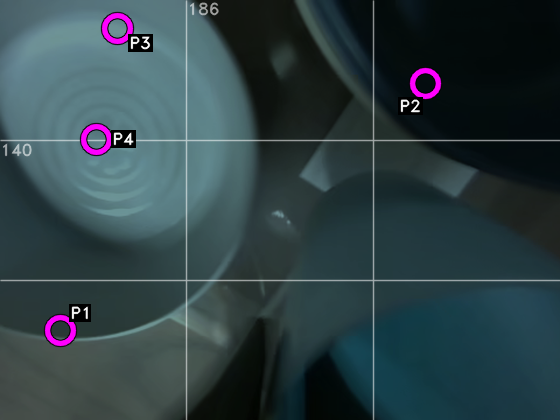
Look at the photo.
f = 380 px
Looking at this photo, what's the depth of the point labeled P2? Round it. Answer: It's 15 centimeters away.
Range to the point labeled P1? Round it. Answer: It's about 13 centimeters away.
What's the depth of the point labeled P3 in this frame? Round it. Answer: It's about 14 centimeters away.
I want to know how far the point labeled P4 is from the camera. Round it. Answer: Roughly 16 centimeters.
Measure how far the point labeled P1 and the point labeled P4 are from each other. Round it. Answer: That's roughly 8 centimeters.
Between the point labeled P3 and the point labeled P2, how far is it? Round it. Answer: I'd say 12 centimeters.
